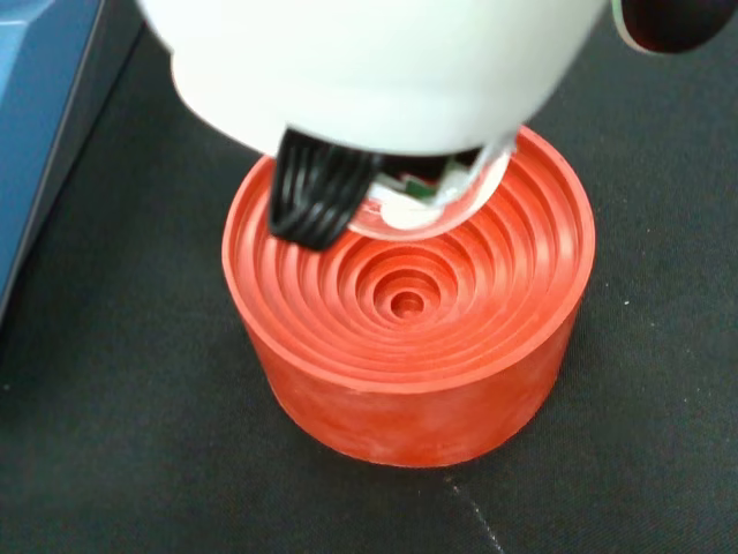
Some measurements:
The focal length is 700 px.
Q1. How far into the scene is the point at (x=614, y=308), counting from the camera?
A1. Somewhere near 21.6 centimetres.

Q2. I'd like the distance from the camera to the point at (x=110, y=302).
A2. Somewhere near 23.0 centimetres.

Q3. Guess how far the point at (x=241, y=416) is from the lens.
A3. 20.5 centimetres.

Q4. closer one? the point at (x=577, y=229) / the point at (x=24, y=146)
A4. That's the point at (x=577, y=229).

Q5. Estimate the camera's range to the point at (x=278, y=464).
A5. 19.6 centimetres, roughly.

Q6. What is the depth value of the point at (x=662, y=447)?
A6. Roughly 19.2 centimetres.

